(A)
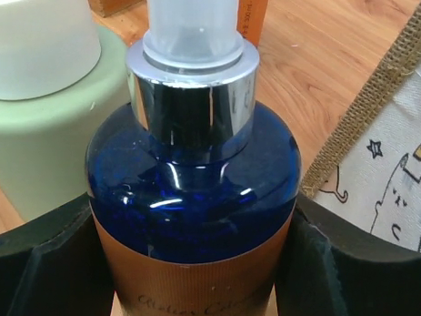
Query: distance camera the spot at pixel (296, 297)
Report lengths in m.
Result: It's roughly 0.035m from the lens.
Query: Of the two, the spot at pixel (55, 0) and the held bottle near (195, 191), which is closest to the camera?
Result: The closer one is the held bottle near (195, 191).
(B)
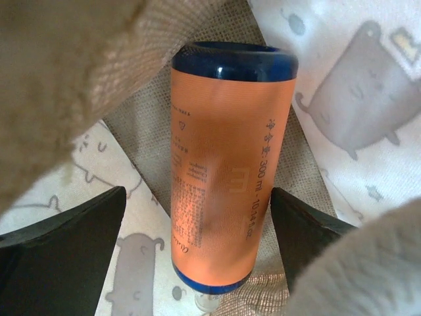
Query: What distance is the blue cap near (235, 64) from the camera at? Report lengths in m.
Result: I'd estimate 0.095m.
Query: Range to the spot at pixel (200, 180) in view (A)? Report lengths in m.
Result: Looks like 0.077m.
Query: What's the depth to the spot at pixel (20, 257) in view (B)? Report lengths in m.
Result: Approximately 0.064m.
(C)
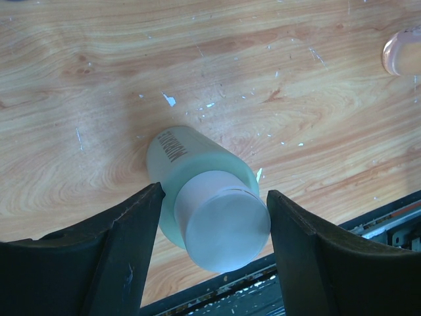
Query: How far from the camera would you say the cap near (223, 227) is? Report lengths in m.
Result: 0.127m or so.
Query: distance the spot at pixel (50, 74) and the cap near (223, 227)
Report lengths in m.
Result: That's roughly 0.205m.
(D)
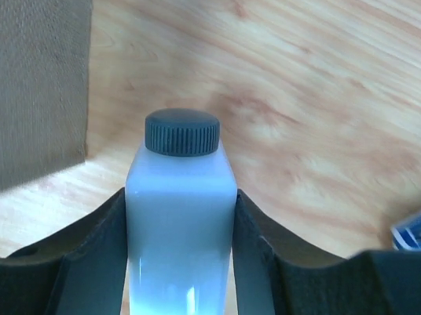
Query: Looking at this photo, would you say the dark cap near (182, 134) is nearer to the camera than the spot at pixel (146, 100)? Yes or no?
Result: yes
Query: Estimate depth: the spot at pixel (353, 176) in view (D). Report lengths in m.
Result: I'd estimate 0.237m.
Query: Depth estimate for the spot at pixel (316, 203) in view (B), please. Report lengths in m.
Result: 0.179m or so.
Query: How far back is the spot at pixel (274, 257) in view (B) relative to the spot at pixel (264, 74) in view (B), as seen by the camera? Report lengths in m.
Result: Estimated 0.091m.
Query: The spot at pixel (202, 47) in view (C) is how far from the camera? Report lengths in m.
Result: Its depth is about 0.253m.
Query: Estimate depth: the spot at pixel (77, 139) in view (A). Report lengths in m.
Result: Somewhere near 0.121m.
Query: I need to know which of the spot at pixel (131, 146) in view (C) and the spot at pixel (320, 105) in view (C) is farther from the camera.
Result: The spot at pixel (320, 105) in view (C).
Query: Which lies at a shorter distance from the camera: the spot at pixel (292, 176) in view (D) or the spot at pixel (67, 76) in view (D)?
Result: That would be the spot at pixel (67, 76) in view (D).
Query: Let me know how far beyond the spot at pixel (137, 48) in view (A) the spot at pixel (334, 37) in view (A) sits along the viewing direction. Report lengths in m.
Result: About 0.282m further away.
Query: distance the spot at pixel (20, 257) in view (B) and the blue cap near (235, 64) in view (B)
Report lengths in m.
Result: Straight line: 0.089m.
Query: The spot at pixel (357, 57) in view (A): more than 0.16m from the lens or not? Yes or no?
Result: yes
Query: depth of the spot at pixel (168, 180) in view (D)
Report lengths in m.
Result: Roughly 0.117m.
